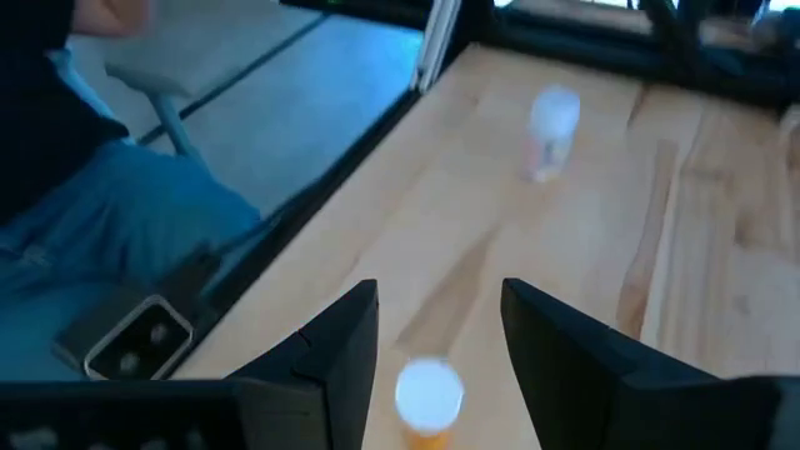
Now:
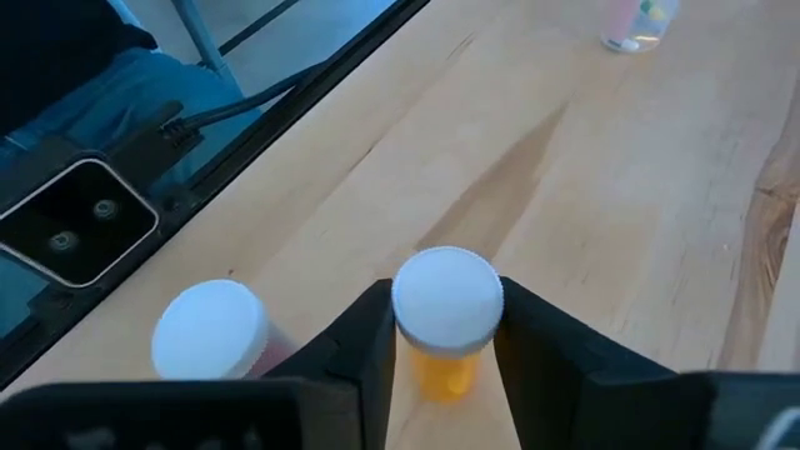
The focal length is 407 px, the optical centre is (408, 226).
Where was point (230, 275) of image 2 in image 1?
hidden
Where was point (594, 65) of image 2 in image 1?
[516, 190]
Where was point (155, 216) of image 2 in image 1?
[189, 333]
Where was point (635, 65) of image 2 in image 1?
[545, 190]
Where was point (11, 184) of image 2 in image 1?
[96, 323]
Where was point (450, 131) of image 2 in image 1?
[413, 248]
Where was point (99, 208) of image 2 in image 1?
[154, 332]
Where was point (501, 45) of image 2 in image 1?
[448, 172]
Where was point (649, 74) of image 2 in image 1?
[555, 197]
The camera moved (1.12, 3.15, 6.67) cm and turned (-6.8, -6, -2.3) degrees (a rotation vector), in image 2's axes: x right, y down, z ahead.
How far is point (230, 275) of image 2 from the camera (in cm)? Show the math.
Match in image 1: hidden, so can't triangulate
Depth by eye ≈ 17.4 cm
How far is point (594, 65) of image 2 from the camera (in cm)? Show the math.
Match in image 1: (516, 190)
Lens distortion: small
Corrected for the turn = (516, 190) rotated by (6.8, 6, 2.3) degrees = (568, 144)
Disparity in y = 144 - 65 = 79 px
Pixels from centre = 144 - 226 = -82 px
Depth = (focal length * move down - pixels from centre * move ahead) / disparity = (407 * 3.15 - (-82) * 6.67) / 79 = (1282.05 - (-546.94)) / 79 = 1828.99 / 79 = 23.2 cm
